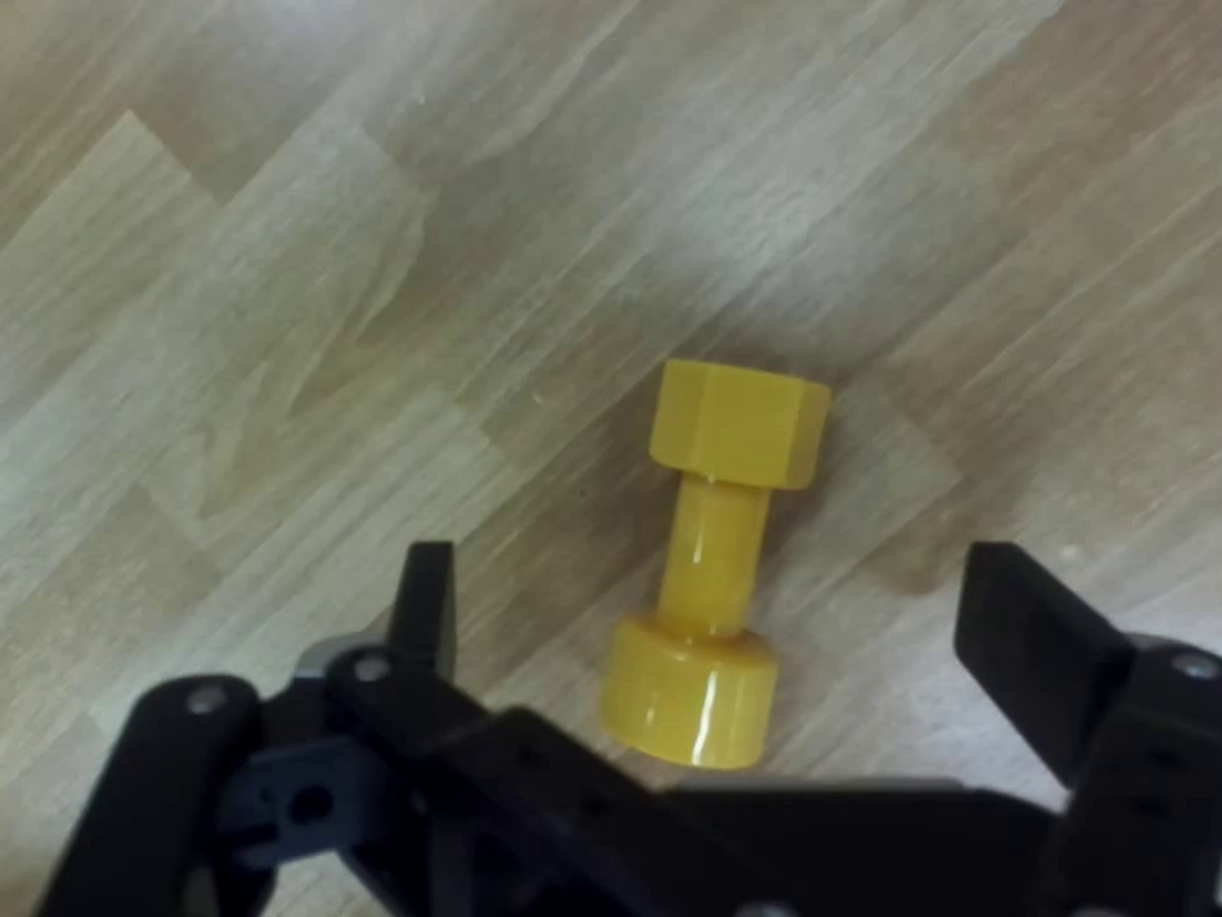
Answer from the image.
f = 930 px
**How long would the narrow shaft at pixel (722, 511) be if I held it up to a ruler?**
27 mm.

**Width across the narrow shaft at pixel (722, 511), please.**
15 mm

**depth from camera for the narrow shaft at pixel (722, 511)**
Its depth is about 160 mm.

